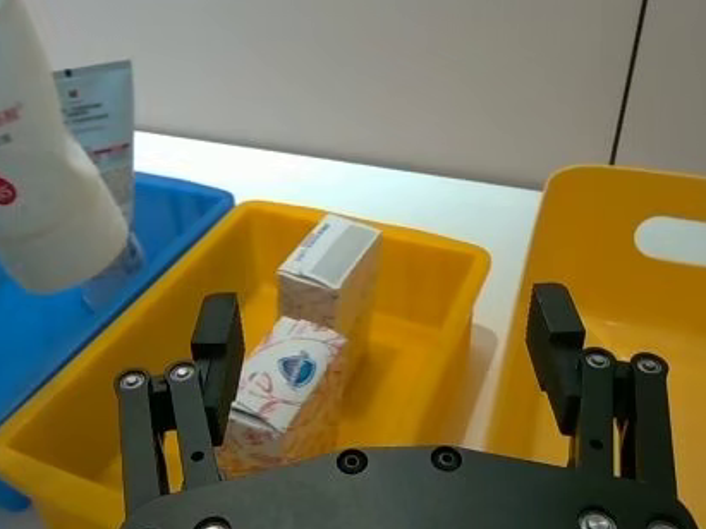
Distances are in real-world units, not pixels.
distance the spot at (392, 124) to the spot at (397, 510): 0.551 m
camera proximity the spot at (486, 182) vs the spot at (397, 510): the spot at (397, 510)
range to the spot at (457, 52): 0.572 m
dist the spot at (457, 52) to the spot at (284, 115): 0.190 m
